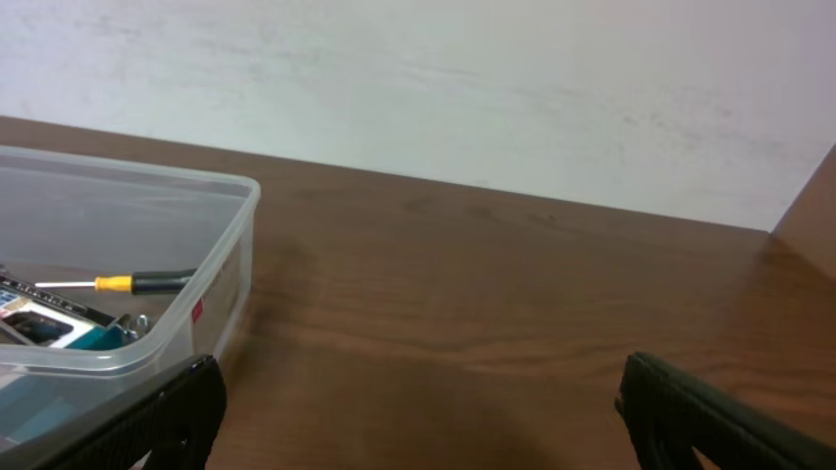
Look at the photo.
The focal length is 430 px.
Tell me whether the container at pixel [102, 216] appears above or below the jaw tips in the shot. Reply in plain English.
In the shot, the container at pixel [102, 216] is above the jaw tips.
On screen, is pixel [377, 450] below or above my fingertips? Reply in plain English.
In the frame, pixel [377, 450] is below the fingertips.
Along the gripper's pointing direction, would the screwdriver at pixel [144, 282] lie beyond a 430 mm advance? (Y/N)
N
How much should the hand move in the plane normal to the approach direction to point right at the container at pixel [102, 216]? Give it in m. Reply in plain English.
Aligning the claw with the container at pixel [102, 216] in the gripper's own frame takes 0.246 m to the left and 0.053 m down.
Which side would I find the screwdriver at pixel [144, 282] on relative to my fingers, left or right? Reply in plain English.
To bring the tool in line with the screwdriver at pixel [144, 282], nudge it left.
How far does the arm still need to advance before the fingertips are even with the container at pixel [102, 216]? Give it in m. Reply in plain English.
Ignoring sideways offset, the container at pixel [102, 216] is ahead of the fingertips along the approach axis by 0.231 m.
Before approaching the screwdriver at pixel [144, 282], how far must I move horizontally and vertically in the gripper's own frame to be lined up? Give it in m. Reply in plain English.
In the gripper's own frame, pointing the fingers straight at the screwdriver at pixel [144, 282] calls for a shift of 0.197 m to the left and 0.088 m down.
